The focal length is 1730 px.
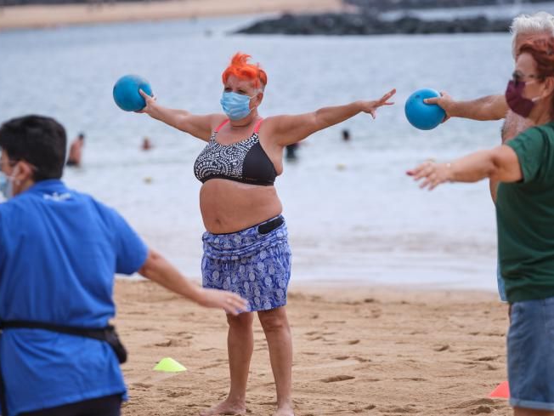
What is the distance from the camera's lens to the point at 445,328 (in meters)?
14.6

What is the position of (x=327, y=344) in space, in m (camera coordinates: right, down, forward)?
(0.40, 1.08, 13.73)

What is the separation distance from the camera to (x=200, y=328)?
48.9ft

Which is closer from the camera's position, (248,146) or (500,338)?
(248,146)

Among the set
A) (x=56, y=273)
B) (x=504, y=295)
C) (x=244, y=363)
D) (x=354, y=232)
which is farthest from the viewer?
(x=354, y=232)

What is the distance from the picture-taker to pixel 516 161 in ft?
20.8

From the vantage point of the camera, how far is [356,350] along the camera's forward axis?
13.2 meters

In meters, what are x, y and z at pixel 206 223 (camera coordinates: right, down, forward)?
(-0.41, 0.09, 10.06)

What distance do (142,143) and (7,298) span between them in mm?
47159

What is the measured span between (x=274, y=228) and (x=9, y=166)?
3.77 metres

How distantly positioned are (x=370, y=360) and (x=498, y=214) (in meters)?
5.76

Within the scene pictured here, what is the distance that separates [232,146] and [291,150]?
113ft

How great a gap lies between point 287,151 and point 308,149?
3768 mm

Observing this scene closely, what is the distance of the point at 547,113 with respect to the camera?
22.2 ft

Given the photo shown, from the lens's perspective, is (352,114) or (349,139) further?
(349,139)

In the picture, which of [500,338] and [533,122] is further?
[500,338]

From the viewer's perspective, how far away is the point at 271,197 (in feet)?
32.6

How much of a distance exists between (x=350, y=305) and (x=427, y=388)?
5950 millimetres

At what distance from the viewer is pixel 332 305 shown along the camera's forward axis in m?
17.1

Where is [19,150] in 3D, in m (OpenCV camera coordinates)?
(-0.93, -0.21, 6.27)

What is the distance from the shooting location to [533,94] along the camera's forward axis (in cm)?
672

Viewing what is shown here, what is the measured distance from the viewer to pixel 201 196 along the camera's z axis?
10.2m

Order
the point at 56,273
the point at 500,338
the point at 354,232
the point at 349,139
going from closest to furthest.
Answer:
the point at 56,273, the point at 500,338, the point at 354,232, the point at 349,139
